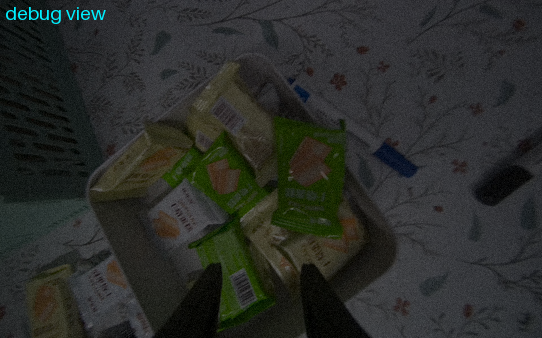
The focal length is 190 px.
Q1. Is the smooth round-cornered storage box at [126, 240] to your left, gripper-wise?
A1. yes

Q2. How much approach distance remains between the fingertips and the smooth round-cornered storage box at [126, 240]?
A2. 0.059 metres

